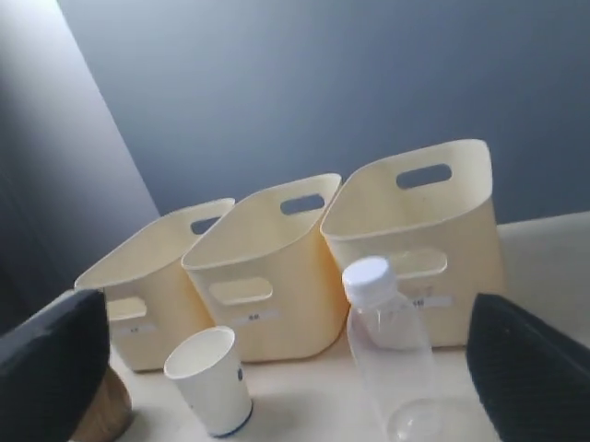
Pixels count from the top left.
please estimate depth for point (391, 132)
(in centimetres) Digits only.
98.7
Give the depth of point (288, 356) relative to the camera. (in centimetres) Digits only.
53.4
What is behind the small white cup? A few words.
A cream-coloured bin
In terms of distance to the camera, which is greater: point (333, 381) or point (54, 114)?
point (54, 114)
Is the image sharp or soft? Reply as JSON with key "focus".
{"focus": "soft"}
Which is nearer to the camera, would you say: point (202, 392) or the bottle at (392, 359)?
bottle at (392, 359)
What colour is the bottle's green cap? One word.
White
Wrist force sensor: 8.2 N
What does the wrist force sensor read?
The wrist force sensor reads 8.2 N.
